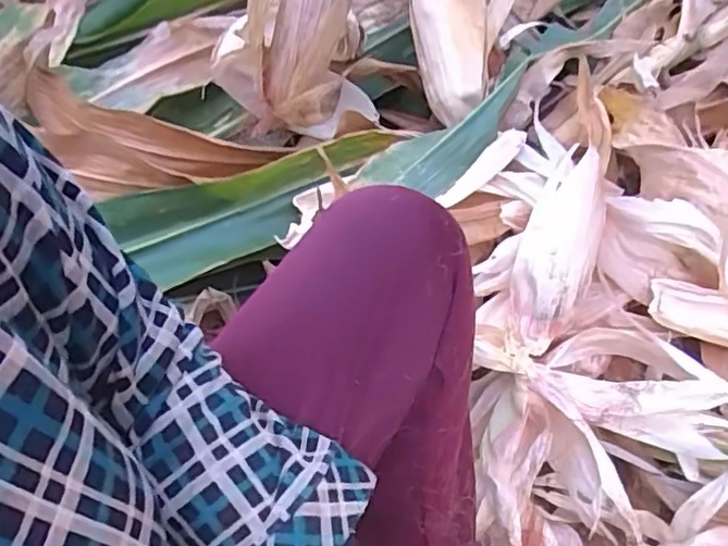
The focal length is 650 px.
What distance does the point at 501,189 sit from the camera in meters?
0.702

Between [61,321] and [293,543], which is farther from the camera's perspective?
[293,543]

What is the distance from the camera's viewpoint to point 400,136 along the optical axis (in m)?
0.742

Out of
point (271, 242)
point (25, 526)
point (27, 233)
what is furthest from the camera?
point (271, 242)

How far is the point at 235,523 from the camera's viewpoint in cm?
35.6

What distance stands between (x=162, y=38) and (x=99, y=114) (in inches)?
8.77

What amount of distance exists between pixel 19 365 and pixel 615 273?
0.630m

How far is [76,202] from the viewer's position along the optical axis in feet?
1.126

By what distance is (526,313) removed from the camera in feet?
2.104

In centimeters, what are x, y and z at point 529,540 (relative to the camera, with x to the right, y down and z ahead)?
(15.8, 25.5, 59.1)

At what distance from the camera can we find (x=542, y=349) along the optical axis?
649mm

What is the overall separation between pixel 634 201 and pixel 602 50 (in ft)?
0.829

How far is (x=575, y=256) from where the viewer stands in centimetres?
60.8

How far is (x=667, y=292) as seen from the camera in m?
0.681

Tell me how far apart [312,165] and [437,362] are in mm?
328

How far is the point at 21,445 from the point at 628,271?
638 millimetres

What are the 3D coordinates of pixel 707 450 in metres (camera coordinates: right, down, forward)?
(0.319, 0.165, 0.570)

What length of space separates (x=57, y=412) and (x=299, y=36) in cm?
54.5

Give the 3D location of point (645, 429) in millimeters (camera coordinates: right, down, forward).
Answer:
(269, 149, 592)

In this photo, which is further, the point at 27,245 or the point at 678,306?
the point at 678,306

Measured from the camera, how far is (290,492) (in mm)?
358

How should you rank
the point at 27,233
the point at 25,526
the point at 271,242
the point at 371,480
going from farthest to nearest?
the point at 271,242 → the point at 371,480 → the point at 27,233 → the point at 25,526

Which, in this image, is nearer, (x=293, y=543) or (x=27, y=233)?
(x=27, y=233)
